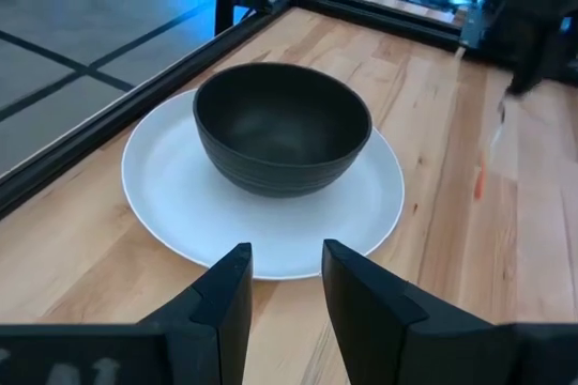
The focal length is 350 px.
* **forward gripper travel left to the plate at pixel <176, 203> (cm):** 18.4
* **the plate at pixel <176, 203> sideways correction (cm):** 7.8 left
